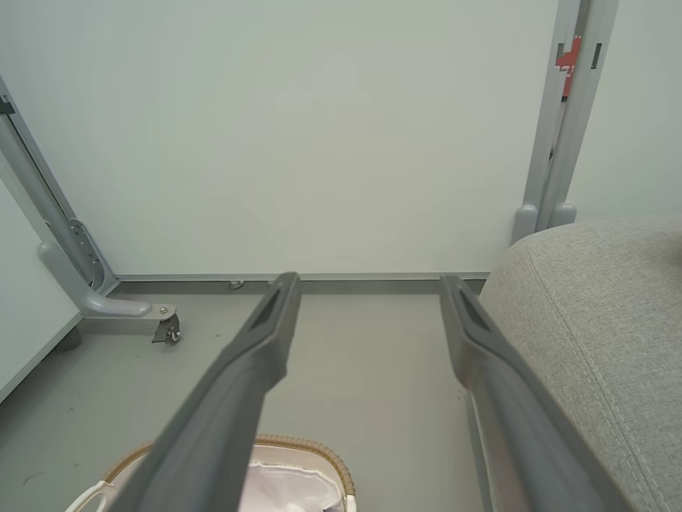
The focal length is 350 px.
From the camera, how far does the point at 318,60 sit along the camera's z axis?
60.1cm

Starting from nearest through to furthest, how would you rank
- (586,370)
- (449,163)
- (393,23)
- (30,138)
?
(586,370) → (393,23) → (449,163) → (30,138)

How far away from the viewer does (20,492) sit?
55.8 cm

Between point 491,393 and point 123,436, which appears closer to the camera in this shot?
point 491,393

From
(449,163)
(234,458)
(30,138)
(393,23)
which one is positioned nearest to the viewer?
(234,458)

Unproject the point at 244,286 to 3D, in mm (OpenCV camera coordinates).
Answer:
(-275, 86, 994)

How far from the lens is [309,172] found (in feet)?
2.324

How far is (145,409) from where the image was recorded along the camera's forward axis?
0.679 metres

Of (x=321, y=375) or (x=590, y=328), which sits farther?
(x=321, y=375)

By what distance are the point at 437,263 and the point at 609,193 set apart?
353 millimetres

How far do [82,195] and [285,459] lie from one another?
0.766 m

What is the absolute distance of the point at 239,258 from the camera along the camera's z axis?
85.4 cm

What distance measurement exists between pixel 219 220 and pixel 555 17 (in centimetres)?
71.5

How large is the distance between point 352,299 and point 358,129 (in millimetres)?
416

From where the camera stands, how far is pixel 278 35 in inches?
23.22

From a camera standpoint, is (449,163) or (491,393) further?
(449,163)

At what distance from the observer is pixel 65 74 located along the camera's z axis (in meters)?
0.676

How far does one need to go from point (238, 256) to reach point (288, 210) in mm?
188

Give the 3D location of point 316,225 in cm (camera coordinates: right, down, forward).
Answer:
(-5.3, -6.7, 77.1)

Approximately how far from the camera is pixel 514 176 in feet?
2.131

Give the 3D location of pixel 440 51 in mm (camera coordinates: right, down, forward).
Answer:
(159, -325, 566)

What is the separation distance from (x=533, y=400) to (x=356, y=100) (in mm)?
637

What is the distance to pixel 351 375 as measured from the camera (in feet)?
2.253
